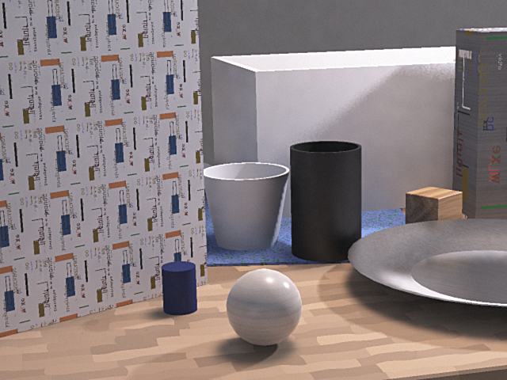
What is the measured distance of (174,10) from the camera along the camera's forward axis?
75.3cm

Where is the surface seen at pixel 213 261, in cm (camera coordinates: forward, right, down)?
(87.9, -3.9, 7.0)

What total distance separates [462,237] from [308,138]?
0.22 meters

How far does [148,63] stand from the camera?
0.75m

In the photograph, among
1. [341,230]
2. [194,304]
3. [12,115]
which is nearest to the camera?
[12,115]

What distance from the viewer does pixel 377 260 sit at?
0.82m

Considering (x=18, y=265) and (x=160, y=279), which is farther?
(x=160, y=279)

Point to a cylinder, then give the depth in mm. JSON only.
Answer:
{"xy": [179, 288], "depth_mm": 737}

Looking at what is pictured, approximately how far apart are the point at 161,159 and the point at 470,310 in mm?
286

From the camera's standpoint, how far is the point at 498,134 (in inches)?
38.82

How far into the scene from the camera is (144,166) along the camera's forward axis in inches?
29.88

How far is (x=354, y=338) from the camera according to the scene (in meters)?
0.68

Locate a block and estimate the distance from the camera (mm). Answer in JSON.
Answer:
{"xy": [432, 205], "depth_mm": 938}

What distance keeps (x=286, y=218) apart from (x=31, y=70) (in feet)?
1.40

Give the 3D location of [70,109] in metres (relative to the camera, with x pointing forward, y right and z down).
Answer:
(0.709, -0.144, -0.063)

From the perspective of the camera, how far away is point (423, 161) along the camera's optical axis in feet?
3.50

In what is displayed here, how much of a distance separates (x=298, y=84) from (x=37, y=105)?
390 mm

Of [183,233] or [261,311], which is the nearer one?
[261,311]

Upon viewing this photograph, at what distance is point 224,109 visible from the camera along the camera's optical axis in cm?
117.9
